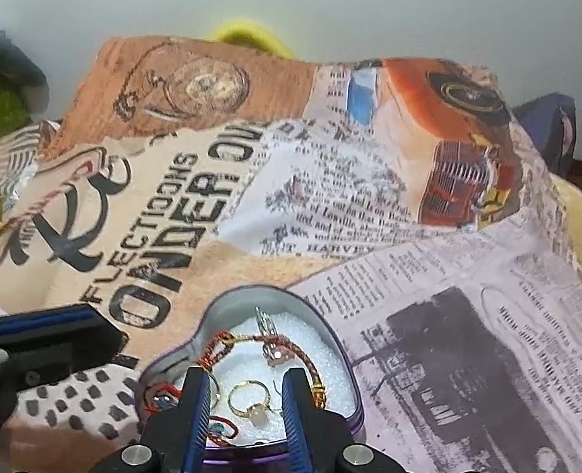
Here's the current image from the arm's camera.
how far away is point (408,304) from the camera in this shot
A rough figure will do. 22 centimeters
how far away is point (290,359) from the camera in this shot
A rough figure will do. 18 centimeters
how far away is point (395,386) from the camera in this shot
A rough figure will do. 18 centimeters
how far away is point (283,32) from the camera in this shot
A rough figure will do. 127 centimeters
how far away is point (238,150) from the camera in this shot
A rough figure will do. 36 centimeters
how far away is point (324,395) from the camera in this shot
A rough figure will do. 16 centimeters
